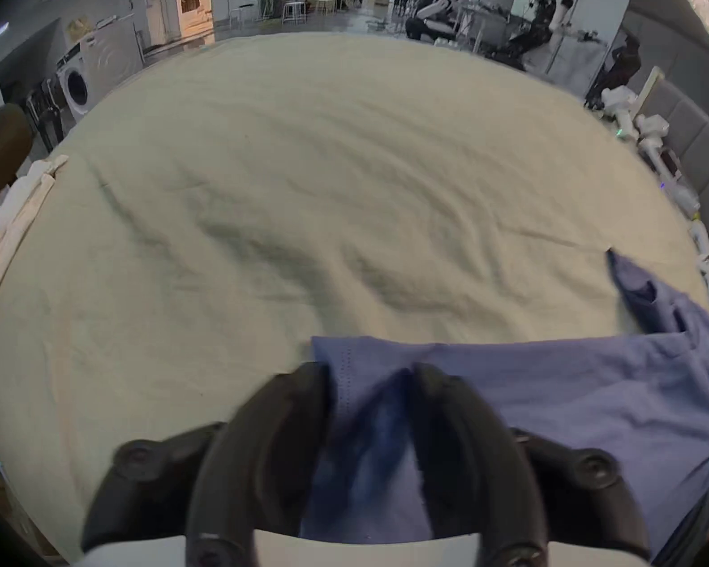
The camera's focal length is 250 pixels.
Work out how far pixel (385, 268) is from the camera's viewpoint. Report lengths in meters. 0.139
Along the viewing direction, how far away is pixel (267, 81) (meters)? 0.265
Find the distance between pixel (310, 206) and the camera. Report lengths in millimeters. 157
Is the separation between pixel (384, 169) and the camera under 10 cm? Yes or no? no
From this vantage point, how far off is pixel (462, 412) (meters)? 0.070
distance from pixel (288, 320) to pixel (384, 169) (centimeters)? 13.0
